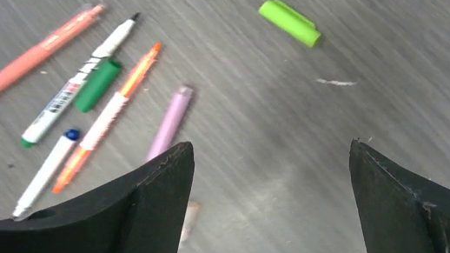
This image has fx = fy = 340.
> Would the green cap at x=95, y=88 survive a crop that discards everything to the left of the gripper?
No
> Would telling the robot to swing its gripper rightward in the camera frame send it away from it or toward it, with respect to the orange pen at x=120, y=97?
Away from it
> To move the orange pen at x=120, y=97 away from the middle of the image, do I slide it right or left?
Left
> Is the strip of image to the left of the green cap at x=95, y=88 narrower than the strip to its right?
Yes
